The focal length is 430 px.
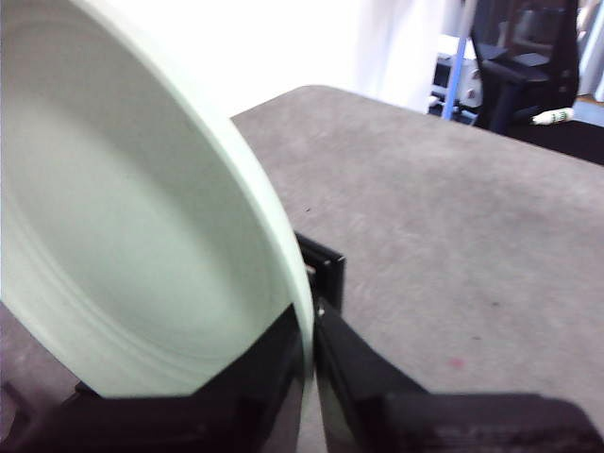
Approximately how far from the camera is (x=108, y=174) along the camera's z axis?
142 millimetres

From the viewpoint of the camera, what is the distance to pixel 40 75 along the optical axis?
0.131m

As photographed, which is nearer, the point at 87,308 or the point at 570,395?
the point at 87,308

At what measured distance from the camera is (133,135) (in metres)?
0.128

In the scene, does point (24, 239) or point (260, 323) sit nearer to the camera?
point (260, 323)

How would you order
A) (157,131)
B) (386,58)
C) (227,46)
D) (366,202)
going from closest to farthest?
(157,131) → (366,202) → (227,46) → (386,58)

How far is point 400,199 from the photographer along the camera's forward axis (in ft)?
1.914

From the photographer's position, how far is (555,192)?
597 millimetres

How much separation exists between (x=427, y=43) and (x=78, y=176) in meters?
1.356

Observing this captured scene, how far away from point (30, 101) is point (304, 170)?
1.677ft

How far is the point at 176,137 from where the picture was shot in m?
0.119

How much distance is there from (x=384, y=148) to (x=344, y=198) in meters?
0.159

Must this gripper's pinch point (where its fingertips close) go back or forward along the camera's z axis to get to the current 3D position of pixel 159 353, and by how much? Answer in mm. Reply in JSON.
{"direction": "forward", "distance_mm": 46}

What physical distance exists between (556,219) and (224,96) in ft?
1.816

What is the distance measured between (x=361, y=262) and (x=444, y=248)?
10.3 cm

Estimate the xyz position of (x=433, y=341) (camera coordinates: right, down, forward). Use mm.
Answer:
(116, 107, 401)

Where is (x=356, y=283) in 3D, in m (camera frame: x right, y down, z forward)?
(0.051, 0.061, 0.460)

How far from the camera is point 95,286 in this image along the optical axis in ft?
0.579

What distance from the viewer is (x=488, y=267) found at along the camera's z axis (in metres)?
0.479

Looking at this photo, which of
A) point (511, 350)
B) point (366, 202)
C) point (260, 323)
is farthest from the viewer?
point (366, 202)

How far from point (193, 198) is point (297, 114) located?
69.5cm

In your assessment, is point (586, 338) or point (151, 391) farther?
point (586, 338)

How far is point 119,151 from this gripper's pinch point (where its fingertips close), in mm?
78

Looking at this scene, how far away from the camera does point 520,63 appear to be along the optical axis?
1.259 meters

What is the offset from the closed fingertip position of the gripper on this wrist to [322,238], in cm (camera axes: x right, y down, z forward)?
(1.6, -1.3, 38.5)

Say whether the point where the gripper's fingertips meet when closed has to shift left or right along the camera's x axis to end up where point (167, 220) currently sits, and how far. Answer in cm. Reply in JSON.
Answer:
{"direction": "left", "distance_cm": 4.7}

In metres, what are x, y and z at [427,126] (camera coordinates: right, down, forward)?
(0.208, -0.177, 0.758)
